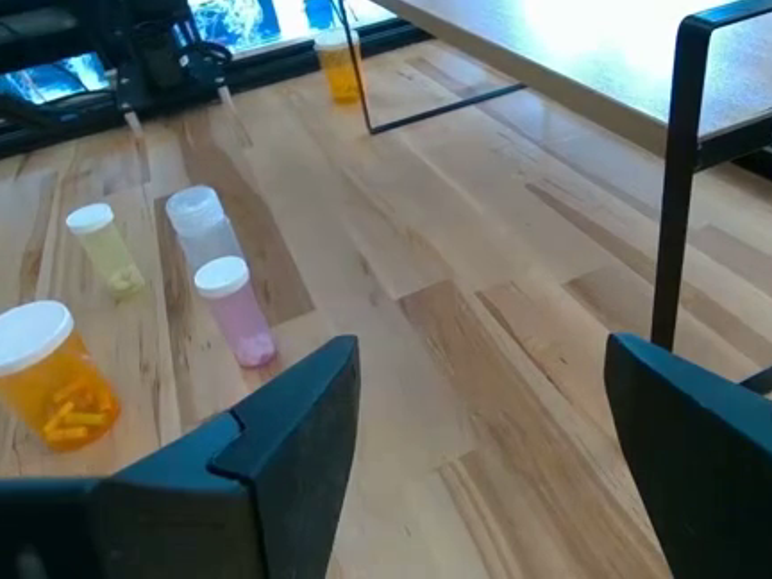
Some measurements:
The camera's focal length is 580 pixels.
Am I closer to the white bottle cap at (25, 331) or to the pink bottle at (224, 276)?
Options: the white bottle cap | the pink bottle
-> the pink bottle
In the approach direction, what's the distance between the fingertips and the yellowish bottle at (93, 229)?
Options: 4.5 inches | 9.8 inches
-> 9.8 inches
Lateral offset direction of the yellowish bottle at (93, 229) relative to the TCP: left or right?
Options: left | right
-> left
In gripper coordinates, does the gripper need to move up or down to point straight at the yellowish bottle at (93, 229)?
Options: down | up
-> down
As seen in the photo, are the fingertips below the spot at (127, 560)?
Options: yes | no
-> no
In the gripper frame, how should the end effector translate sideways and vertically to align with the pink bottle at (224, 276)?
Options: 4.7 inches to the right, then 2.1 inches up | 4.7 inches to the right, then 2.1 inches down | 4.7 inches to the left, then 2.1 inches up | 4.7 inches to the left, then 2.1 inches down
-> 4.7 inches to the left, then 2.1 inches down
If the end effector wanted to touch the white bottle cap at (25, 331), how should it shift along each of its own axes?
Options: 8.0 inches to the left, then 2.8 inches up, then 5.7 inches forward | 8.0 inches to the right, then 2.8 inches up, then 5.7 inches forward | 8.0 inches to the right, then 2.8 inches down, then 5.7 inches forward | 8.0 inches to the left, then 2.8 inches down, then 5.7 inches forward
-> 8.0 inches to the left, then 2.8 inches down, then 5.7 inches forward
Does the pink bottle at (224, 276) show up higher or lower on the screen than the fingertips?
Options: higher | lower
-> higher
